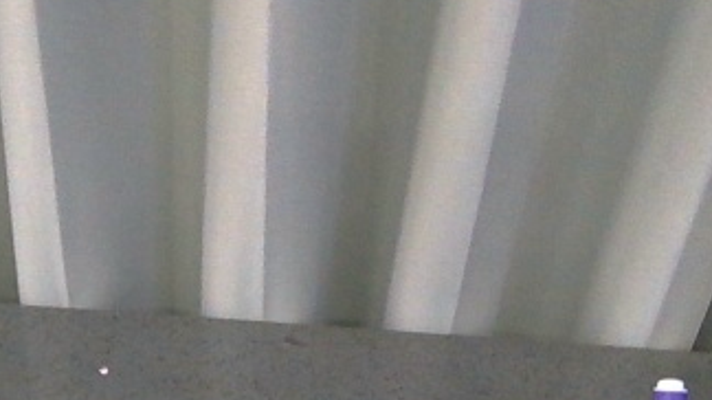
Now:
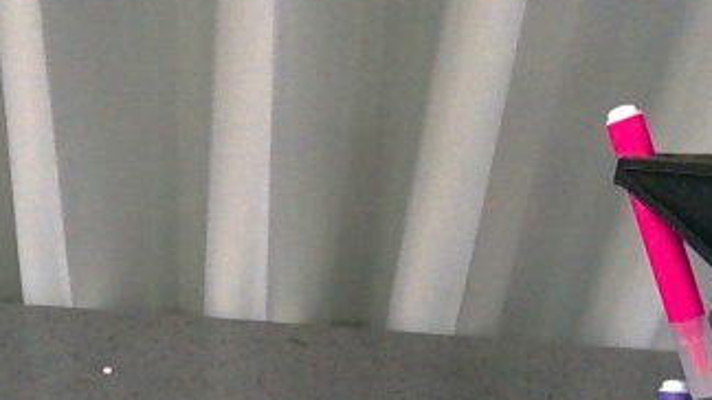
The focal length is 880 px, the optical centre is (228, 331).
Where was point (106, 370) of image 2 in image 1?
[103, 371]
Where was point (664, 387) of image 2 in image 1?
[660, 386]
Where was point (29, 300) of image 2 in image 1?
[26, 300]
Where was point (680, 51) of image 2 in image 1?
[675, 50]
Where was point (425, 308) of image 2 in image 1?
[421, 308]
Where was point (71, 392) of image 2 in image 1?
[68, 393]
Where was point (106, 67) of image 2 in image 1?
[101, 67]
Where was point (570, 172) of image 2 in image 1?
[566, 171]
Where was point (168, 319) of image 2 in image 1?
[165, 320]
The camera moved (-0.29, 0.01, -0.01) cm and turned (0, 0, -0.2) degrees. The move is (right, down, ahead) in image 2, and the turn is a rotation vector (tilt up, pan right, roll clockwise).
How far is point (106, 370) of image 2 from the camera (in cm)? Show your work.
Match in image 1: (103, 371)
Lens distortion: small
With the camera's turn undone = (103, 371) rotated by (0, 0, 0.2) degrees = (103, 371)
Parallax in x = 103 - 106 = -3 px, too small to triangulate
Depth by eye ≈ 61.3 cm
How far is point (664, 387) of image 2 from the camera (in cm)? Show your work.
Match in image 1: (660, 386)
Lens distortion: small
With the camera's turn undone = (660, 386) rotated by (0, 0, 0.2) degrees = (660, 388)
Parallax in x = 660 - 664 = -4 px, too small to triangulate
Depth by eye ≈ 41.4 cm
